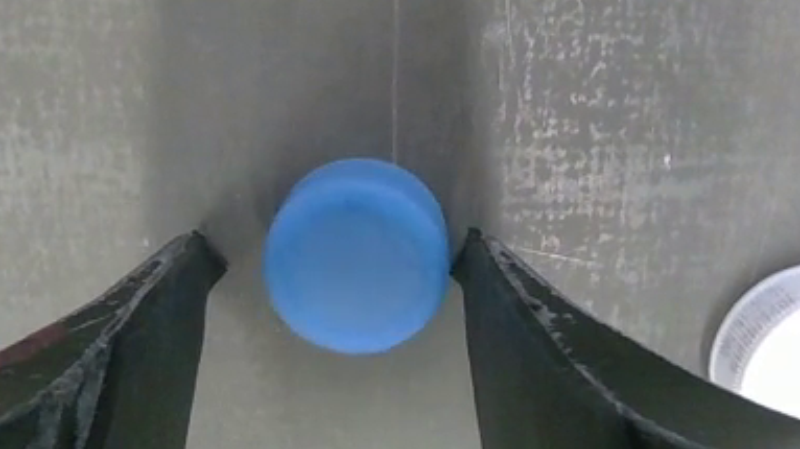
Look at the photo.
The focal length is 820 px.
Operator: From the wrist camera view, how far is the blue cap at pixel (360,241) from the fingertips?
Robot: ~15 mm
